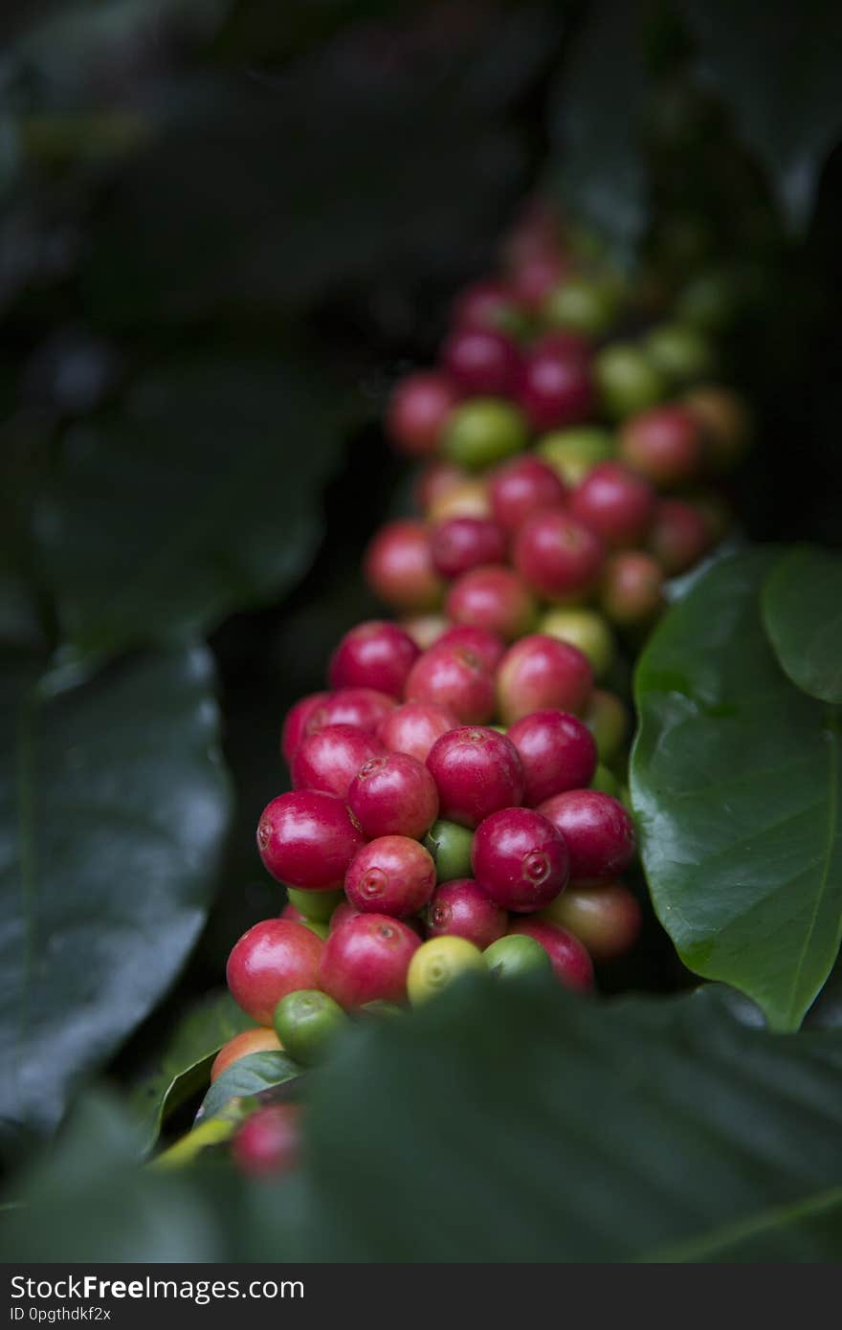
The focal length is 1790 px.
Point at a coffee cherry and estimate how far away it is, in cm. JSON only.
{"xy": [519, 859], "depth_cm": 22.3}
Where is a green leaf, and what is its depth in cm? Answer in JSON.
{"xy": [187, 501], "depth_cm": 34.3}
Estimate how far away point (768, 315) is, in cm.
38.2
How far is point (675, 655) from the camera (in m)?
0.265
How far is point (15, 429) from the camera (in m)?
0.400
